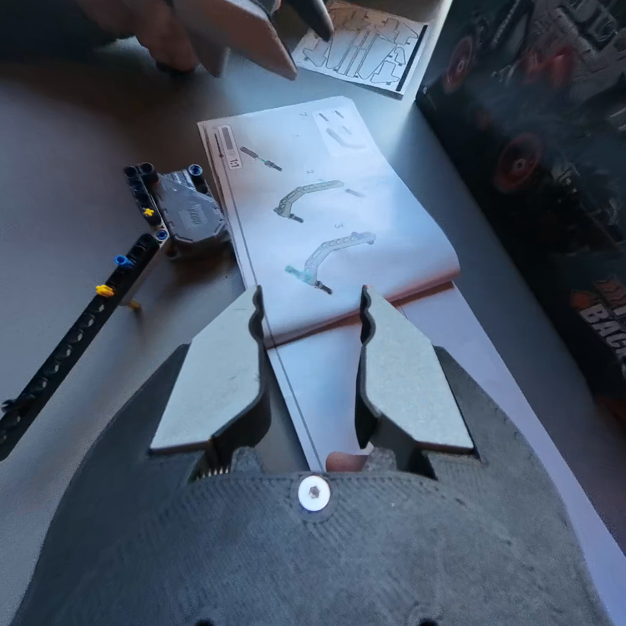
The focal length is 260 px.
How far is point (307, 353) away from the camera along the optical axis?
15.3cm

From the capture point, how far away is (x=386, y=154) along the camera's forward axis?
0.209m

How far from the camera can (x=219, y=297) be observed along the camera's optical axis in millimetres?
164

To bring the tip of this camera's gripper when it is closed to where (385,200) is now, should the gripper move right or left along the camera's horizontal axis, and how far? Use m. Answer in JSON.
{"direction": "right", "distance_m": 0.052}

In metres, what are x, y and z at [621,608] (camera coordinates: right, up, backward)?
(0.145, -0.139, -0.123)

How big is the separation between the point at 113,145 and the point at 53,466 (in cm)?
21.5

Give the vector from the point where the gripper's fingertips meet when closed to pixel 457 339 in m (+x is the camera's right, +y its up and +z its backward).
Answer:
(0.089, -0.030, -0.009)

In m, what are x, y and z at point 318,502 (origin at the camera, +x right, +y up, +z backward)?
(0.001, -0.038, -0.052)

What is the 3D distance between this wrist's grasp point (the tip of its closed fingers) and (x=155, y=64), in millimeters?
258

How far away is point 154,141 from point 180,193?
3.62 inches

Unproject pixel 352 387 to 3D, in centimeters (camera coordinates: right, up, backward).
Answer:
(2.3, -4.2, -14.9)

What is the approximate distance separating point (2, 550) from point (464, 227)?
311 millimetres

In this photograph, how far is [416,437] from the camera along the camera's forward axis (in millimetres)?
64

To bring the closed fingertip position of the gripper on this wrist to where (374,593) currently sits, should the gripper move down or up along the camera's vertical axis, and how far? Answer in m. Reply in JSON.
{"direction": "down", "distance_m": 0.055}

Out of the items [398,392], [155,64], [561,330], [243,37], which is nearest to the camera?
[398,392]

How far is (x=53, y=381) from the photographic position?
0.389ft

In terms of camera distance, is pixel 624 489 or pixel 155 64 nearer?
pixel 624 489

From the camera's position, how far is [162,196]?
15.0cm

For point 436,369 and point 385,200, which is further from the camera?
point 385,200

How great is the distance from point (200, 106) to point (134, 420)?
0.252 metres

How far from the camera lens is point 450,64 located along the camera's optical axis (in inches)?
7.35

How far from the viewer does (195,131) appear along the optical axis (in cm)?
20.8

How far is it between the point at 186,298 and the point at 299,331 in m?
0.074

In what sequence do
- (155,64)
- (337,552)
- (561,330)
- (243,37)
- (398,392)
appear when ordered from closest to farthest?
(337,552), (398,392), (243,37), (561,330), (155,64)

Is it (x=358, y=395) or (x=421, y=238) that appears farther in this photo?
(x=421, y=238)

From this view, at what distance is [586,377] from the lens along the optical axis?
157mm

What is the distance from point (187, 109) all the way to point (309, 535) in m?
0.284
